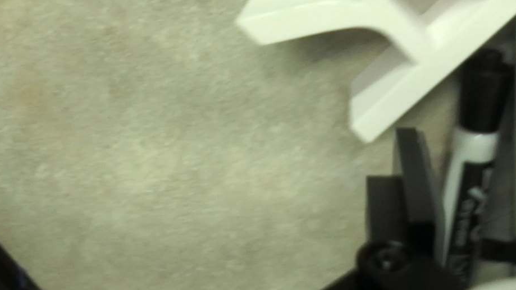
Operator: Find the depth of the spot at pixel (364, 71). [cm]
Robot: Approx. 21.2 cm.
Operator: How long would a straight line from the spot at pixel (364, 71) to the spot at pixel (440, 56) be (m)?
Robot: Approx. 0.045 m.
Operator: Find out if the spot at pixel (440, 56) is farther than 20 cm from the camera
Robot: No.
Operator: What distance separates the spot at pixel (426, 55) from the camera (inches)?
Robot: Approx. 6.7 in.
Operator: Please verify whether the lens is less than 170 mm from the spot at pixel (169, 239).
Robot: No.
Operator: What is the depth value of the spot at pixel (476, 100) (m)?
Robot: Approx. 0.198 m.
